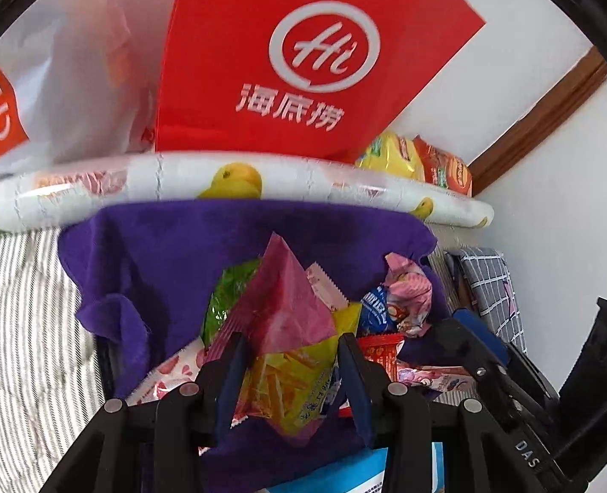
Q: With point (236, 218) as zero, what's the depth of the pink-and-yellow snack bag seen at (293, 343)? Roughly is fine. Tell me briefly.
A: Looks like -10 cm.
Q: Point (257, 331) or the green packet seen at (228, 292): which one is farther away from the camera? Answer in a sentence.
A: The green packet seen at (228, 292) lies farther out.
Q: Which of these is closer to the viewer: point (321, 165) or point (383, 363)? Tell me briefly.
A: Closer: point (383, 363)
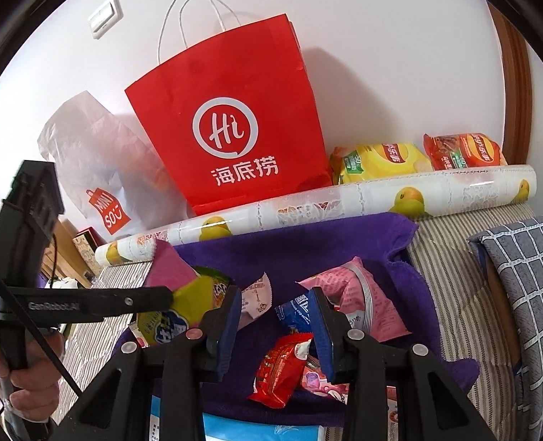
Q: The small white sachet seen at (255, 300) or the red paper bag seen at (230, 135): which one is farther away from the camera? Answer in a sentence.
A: The red paper bag lies farther out.
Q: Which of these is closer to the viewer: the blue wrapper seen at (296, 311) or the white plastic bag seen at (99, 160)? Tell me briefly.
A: Closer: the blue wrapper
